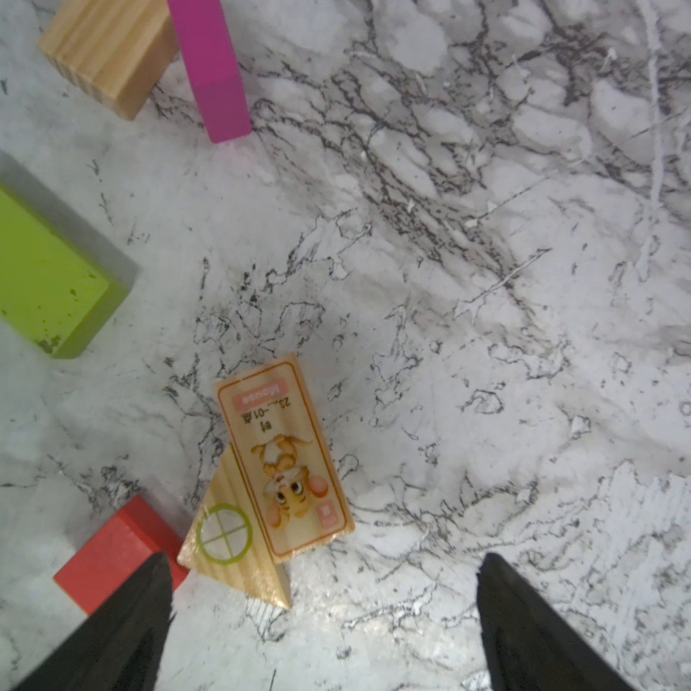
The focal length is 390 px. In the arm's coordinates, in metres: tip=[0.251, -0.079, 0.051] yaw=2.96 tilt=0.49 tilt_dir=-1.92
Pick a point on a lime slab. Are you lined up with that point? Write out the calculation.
Lime slab: pixel (10, 257)
Where the gripper would land: (309, 520)
Error right in the picture ≈ -0.094 m
Error up in the picture ≈ 0.080 m
Picture right, in the arm's axes = (cos(yaw), sin(yaw)) = (cos(2.96), sin(2.96)) = (-0.984, 0.181)
Picture up, in the arm's axes = (-sin(yaw), cos(yaw)) = (-0.181, -0.984)
Move = error right * picture right + error up * picture up = -0.094 * (-0.984, 0.181) + 0.080 * (-0.181, -0.984) = (0.078, -0.096) m
Target = tip + move = (0.251, -0.079) + (0.078, -0.096) = (0.329, -0.175) m
Length of the move = sqrt(0.078^2 + (-0.096)^2) = 0.124 m
Lined up (within 0.02 m)? 0.124 >= 0.02, so no
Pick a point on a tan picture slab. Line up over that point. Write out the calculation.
Tan picture slab: pixel (284, 461)
Where the gripper would land: (309, 520)
Error right in the picture ≈ -0.009 m
Error up in the picture ≈ 0.019 m
Picture right, in the arm's axes = (cos(yaw), sin(yaw)) = (cos(2.96), sin(2.96)) = (-0.984, 0.181)
Picture up, in the arm's axes = (-sin(yaw), cos(yaw)) = (-0.181, -0.984)
Move = error right * picture right + error up * picture up = -0.009 * (-0.984, 0.181) + 0.019 * (-0.181, -0.984) = (0.005, -0.020) m
Target = tip + move = (0.251, -0.079) + (0.005, -0.020) = (0.256, -0.099) m
Length of the move = sqrt(0.005^2 + (-0.020)^2) = 0.021 m
Lined up already (within 0.02 m)? 0.021 >= 0.02, so no
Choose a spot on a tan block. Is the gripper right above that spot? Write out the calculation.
Tan block: pixel (106, 53)
Where the gripper would land: (309, 520)
Error right in the picture ≈ -0.066 m
Error up in the picture ≈ 0.143 m
Picture right, in the arm's axes = (cos(yaw), sin(yaw)) = (cos(2.96), sin(2.96)) = (-0.984, 0.181)
Picture up, in the arm's axes = (-sin(yaw), cos(yaw)) = (-0.181, -0.984)
Move = error right * picture right + error up * picture up = -0.066 * (-0.984, 0.181) + 0.143 * (-0.181, -0.984) = (0.039, -0.153) m
Target = tip + move = (0.251, -0.079) + (0.039, -0.153) = (0.290, -0.232) m
Length of the move = sqrt(0.039^2 + (-0.153)^2) = 0.158 m
Lined up (within 0.02 m)? 0.158 >= 0.02, so no
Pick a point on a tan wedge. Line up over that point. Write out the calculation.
Tan wedge: pixel (232, 545)
Where the gripper would land: (309, 520)
Error right in the picture ≈ -0.025 m
Error up in the picture ≈ -0.007 m
Picture right, in the arm's axes = (cos(yaw), sin(yaw)) = (cos(2.96), sin(2.96)) = (-0.984, 0.181)
Picture up, in the arm's axes = (-sin(yaw), cos(yaw)) = (-0.181, -0.984)
Move = error right * picture right + error up * picture up = -0.025 * (-0.984, 0.181) + (-0.007) * (-0.181, -0.984) = (0.026, 0.002) m
Target = tip + move = (0.251, -0.079) + (0.026, 0.002) = (0.277, -0.077) m
Length of the move = sqrt(0.026^2 + 0.002^2) = 0.026 m
Lined up already (within 0.02 m)? 0.026 >= 0.02, so no
